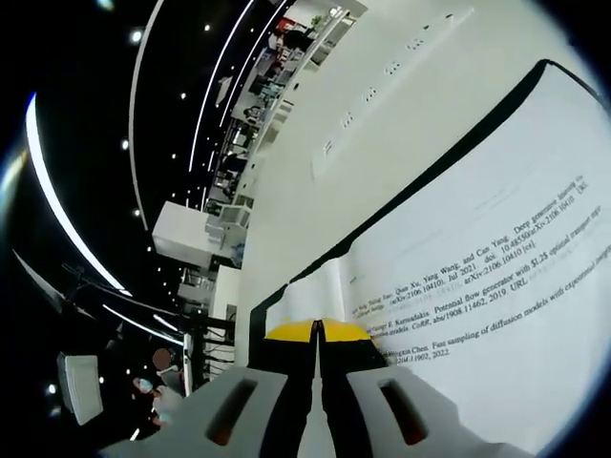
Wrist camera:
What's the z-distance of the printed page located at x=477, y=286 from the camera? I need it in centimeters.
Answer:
5.2 cm
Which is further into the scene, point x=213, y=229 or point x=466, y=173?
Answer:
point x=213, y=229
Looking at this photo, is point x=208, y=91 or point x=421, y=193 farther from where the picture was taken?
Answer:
point x=208, y=91
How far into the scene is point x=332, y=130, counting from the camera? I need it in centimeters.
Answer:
24.5 cm
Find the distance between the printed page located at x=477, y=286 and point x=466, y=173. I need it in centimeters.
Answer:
4.8 cm
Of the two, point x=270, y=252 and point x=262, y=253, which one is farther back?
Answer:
point x=262, y=253
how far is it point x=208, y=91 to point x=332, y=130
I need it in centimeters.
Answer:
541.6 cm
